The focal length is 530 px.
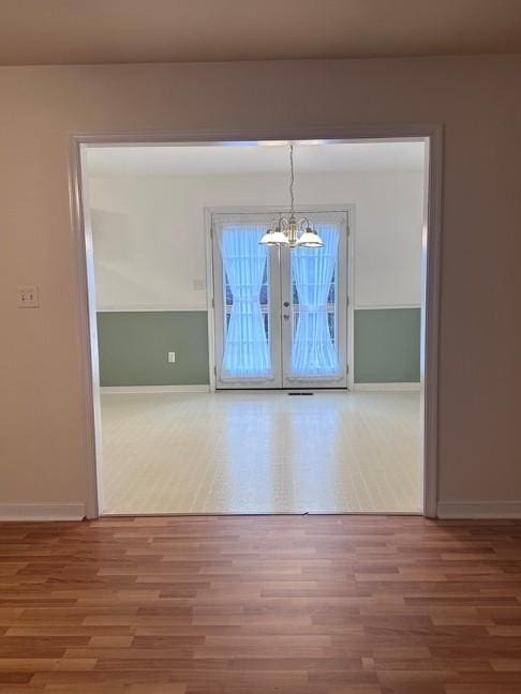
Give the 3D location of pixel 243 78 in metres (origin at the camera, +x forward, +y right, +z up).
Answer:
(2.67, -0.08, 1.35)

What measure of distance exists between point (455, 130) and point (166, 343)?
4.34 m

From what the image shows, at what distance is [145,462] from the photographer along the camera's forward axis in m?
3.91

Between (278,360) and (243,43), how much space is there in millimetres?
4217

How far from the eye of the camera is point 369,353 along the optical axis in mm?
6215

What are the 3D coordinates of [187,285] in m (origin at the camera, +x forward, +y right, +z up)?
(6.26, -0.86, 0.72)

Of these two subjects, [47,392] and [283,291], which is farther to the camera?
[283,291]

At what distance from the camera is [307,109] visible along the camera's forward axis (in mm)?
2673

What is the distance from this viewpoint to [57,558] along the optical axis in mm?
2574

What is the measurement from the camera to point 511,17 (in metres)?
2.16

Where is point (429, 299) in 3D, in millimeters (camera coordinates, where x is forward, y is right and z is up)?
(2755, 882, 249)

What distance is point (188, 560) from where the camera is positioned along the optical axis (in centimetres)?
251

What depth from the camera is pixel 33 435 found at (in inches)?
116

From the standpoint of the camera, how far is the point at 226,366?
20.9 ft

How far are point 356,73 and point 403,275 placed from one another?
3.73 metres

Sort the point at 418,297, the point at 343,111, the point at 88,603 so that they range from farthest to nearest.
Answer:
the point at 418,297, the point at 343,111, the point at 88,603

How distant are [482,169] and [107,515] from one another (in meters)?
2.73

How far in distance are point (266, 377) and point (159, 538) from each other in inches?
146

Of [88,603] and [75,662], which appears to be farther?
[88,603]

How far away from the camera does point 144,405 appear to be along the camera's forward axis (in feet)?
19.0

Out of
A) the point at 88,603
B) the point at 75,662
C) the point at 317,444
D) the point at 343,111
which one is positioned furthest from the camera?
the point at 317,444

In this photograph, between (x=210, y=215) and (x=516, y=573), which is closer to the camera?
(x=516, y=573)

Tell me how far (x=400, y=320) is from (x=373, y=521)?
12.0 feet
